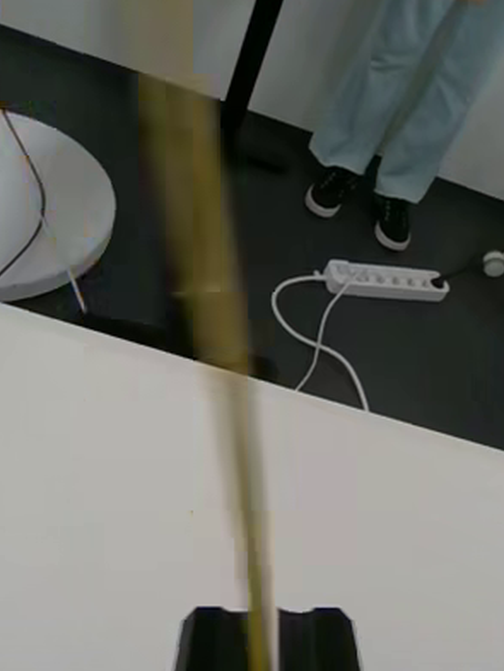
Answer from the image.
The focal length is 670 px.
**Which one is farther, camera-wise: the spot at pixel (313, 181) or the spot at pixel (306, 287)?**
the spot at pixel (313, 181)

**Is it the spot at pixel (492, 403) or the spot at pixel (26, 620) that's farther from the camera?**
the spot at pixel (492, 403)

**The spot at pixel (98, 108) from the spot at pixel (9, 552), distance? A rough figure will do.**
162 centimetres

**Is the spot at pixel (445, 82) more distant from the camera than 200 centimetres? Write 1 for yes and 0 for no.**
0

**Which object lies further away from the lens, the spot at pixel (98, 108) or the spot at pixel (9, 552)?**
the spot at pixel (98, 108)

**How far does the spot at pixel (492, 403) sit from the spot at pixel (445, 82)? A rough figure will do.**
74 centimetres

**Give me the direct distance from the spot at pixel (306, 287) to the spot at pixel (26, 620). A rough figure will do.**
130 centimetres

